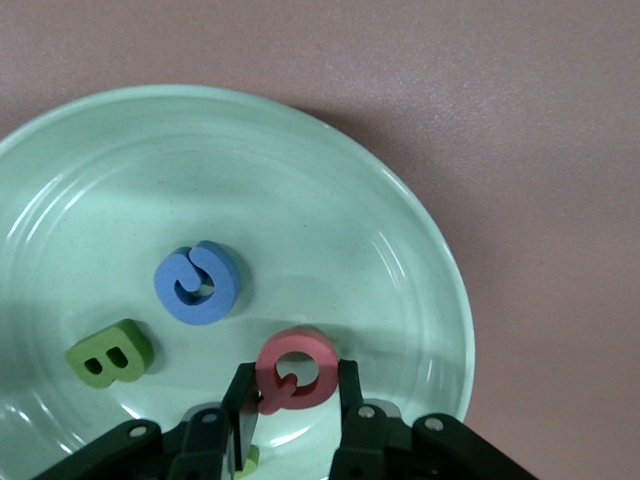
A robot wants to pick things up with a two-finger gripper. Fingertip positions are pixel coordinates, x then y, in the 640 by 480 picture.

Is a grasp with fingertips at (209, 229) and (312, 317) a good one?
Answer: No

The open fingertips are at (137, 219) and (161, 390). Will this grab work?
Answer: No

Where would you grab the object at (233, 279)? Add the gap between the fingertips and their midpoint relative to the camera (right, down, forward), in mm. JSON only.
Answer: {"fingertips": [[145, 237], [252, 323]], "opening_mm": 54, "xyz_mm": [-48, 16, 153]}

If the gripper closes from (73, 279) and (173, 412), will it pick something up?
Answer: Yes

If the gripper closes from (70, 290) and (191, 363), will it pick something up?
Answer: No

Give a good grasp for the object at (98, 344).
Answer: [[56, 354], [166, 351]]

